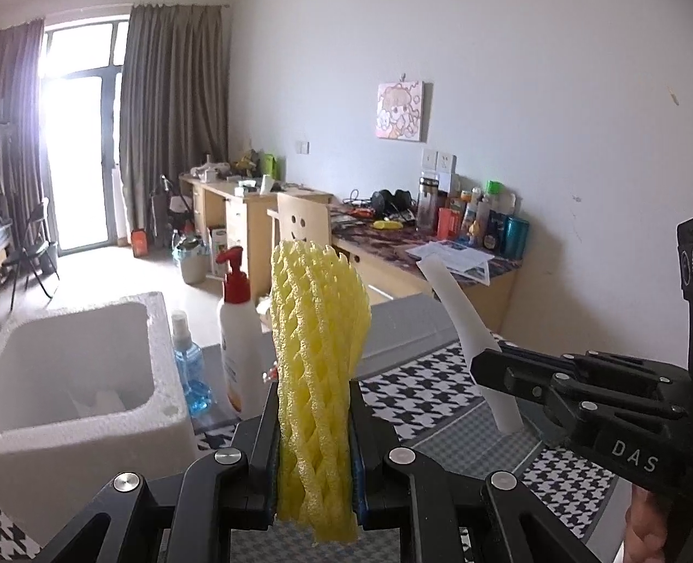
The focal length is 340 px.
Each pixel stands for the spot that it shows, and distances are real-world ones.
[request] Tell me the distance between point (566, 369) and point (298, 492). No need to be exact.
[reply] 14 cm
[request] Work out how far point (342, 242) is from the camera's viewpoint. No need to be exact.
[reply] 108 cm
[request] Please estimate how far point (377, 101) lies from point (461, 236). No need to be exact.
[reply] 86 cm
